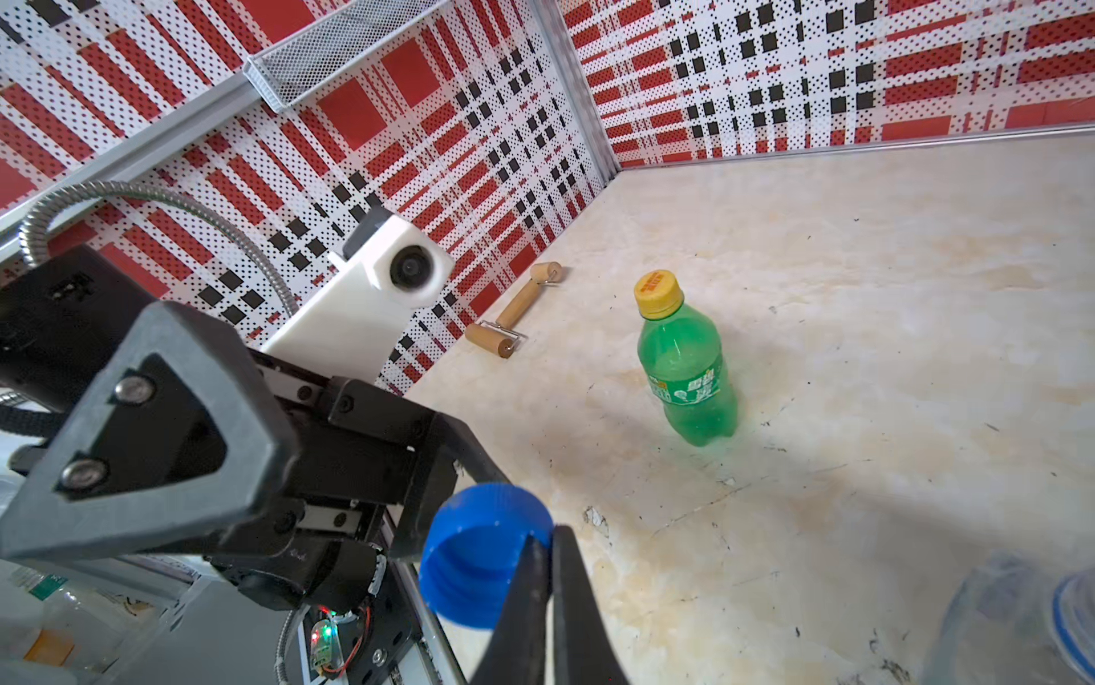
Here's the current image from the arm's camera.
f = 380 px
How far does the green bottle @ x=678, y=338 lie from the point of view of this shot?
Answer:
27.7 cm
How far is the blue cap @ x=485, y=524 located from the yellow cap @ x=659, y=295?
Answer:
20.5 cm
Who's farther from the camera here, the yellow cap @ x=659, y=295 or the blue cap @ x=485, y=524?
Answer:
The yellow cap
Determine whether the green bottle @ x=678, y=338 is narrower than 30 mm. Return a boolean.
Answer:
False
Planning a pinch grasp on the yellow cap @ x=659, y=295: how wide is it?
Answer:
2.9 cm
